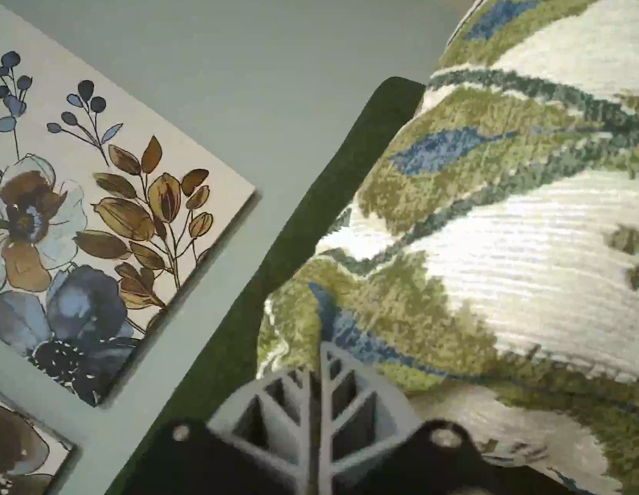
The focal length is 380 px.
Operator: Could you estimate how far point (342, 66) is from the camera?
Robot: approximately 1158 mm
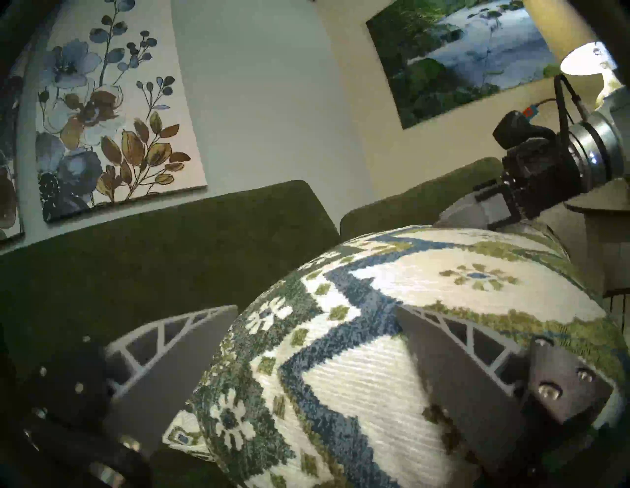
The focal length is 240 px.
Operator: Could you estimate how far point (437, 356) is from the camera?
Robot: approximately 79 mm
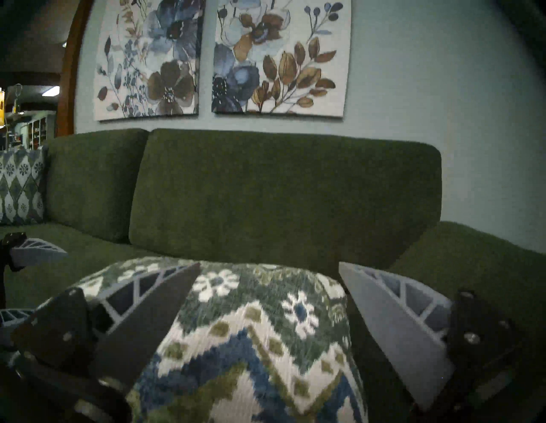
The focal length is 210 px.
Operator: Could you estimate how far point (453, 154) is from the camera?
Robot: approximately 778 mm
